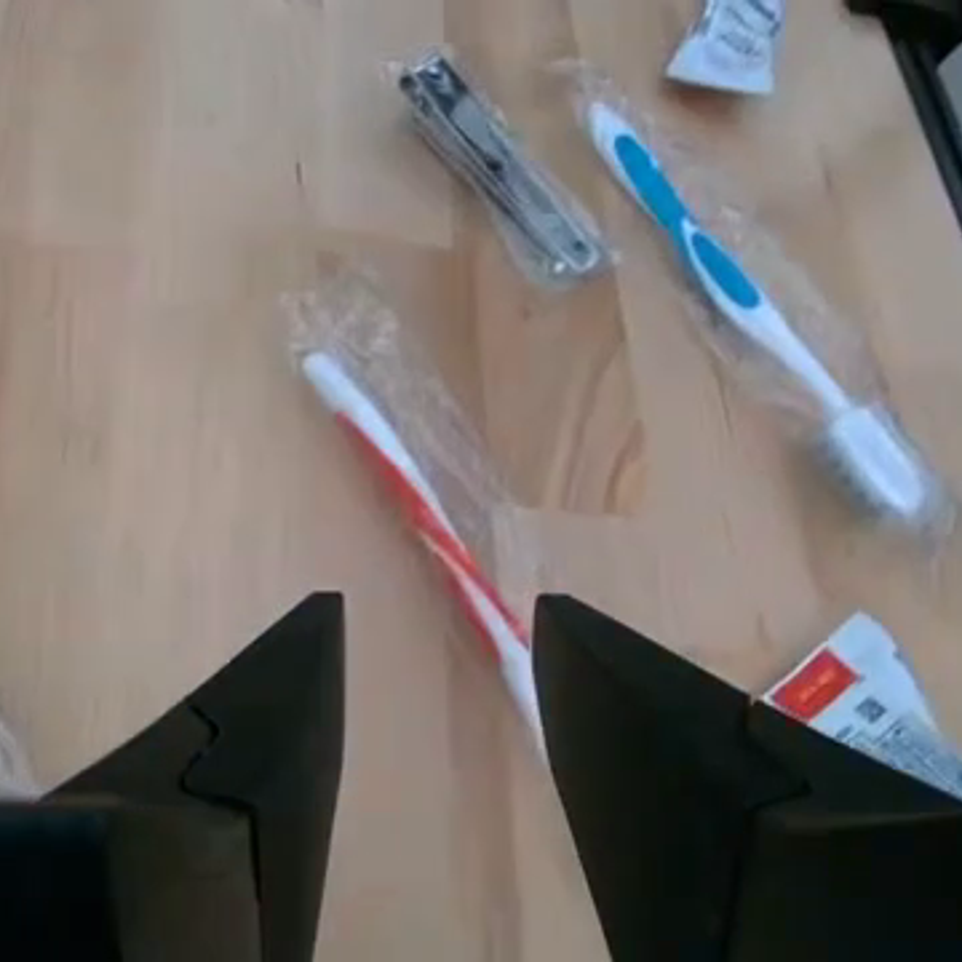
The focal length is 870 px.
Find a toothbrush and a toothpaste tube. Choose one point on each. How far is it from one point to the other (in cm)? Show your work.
Toothbrush: pixel (877, 463), depth ≈ 23.4 cm
Toothpaste tube: pixel (722, 62), depth ≈ 30.4 cm
Difference across the image ≈ 14.5 cm
Depth difference = 30.4 − 23.4 = 7.0 cm
Straight-line distance = √(difference across the image² + depth difference²) = √(14.5² + 7.0²) = 16.1 cm
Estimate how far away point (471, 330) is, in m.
0.241
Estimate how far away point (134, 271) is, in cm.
22.1
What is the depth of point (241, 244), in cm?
23.3
